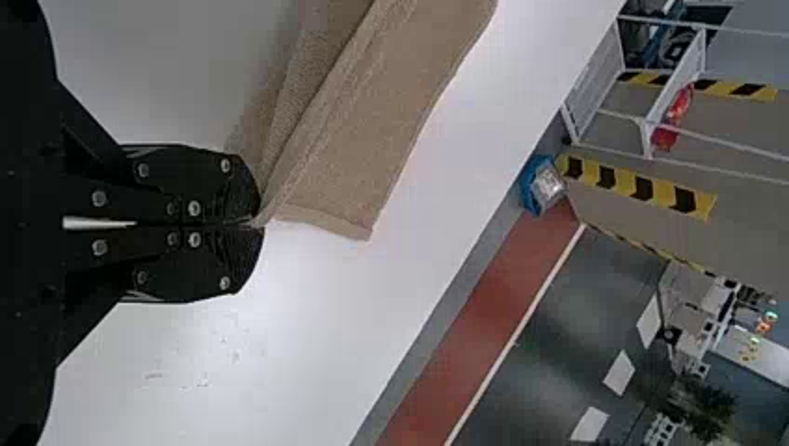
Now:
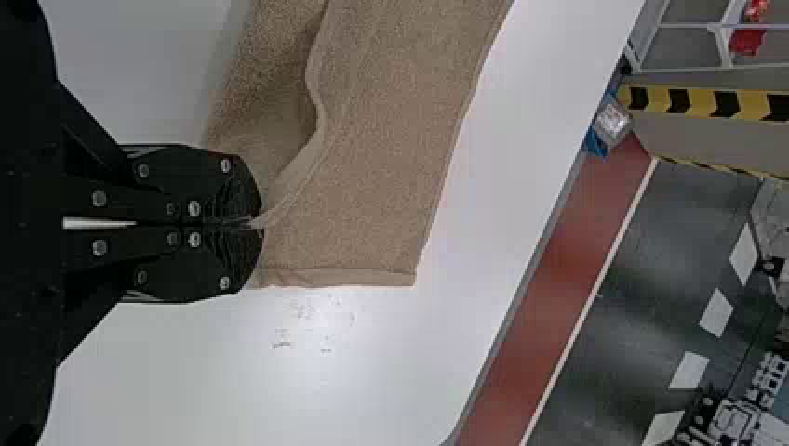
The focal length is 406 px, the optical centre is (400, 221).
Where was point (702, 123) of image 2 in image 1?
[623, 201]
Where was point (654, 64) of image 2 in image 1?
[590, 141]
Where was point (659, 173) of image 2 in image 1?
[585, 238]
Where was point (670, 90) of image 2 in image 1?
[601, 166]
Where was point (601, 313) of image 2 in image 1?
[516, 361]
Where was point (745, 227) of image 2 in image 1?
[653, 297]
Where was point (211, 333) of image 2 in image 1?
[77, 360]
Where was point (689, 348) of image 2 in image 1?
[592, 403]
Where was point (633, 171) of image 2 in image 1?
[562, 233]
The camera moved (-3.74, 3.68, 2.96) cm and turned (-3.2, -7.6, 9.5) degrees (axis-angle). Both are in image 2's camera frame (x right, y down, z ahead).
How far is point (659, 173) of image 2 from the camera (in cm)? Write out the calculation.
Match in image 1: (585, 238)
Lens distortion: small
Corrected for the turn = (585, 238) rotated by (3.2, 7.6, -9.5) degrees = (653, 178)
Parallax in x = 653 - 659 = -6 px, too small to triangulate
Depth by eye ≈ 292.0 cm
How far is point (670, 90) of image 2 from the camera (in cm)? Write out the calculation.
Match in image 1: (601, 166)
Lens distortion: small
Corrected for the turn = (601, 166) rotated by (3.2, 7.6, -9.5) degrees = (661, 97)
Parallax in x = 661 - 670 = -9 px, too small to triangulate
Depth by eye ≈ 197.5 cm
